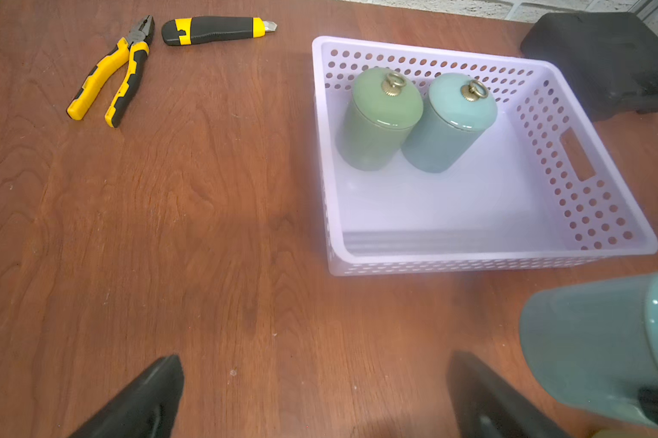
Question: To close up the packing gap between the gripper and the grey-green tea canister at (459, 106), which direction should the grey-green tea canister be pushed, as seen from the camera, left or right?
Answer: left

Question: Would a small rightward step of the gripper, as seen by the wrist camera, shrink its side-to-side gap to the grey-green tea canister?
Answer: yes

